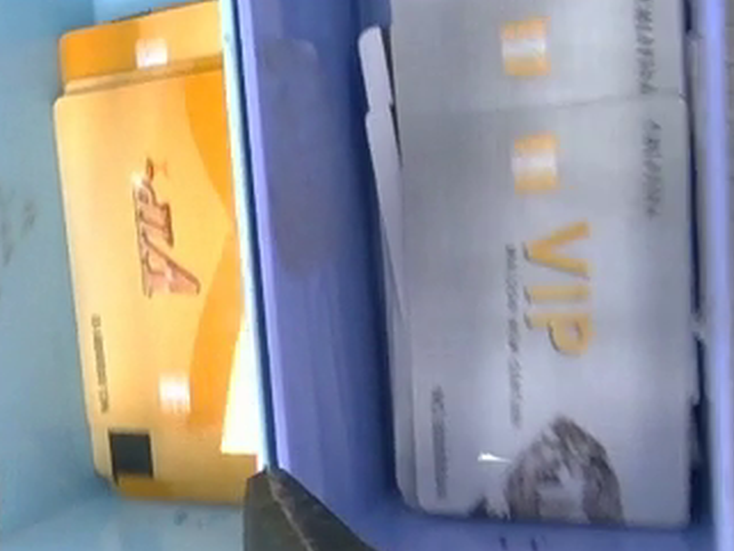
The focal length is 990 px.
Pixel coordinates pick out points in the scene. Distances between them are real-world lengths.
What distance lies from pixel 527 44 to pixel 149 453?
5.00 inches

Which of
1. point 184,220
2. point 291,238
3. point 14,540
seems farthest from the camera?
point 184,220

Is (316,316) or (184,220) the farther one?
(184,220)

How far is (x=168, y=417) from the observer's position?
240 millimetres

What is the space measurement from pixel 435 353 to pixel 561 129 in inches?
2.05

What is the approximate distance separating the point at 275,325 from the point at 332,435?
0.110ft

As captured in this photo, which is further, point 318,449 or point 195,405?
point 195,405

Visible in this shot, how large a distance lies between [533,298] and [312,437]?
0.056m

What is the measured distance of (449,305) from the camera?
22.2cm

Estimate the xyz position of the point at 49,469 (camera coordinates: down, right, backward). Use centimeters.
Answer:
(4.7, -7.7, -23.0)

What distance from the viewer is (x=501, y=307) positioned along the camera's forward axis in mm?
219

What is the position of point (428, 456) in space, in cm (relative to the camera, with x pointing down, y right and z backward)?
(4.1, 1.3, -22.6)

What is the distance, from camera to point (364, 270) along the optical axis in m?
0.228

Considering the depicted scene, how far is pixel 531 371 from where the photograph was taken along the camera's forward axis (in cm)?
21.9

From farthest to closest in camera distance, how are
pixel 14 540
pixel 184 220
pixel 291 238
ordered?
pixel 184 220 → pixel 14 540 → pixel 291 238

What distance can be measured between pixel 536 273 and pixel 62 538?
119 millimetres

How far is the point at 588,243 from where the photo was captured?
21.4cm

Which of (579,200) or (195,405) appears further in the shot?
(195,405)

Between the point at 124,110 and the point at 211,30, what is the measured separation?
0.028 m

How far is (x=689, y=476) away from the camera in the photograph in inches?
8.57

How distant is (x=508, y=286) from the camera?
0.219 metres

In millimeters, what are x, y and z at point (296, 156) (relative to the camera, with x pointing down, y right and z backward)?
(-23, -14, -195)

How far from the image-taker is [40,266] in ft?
0.761
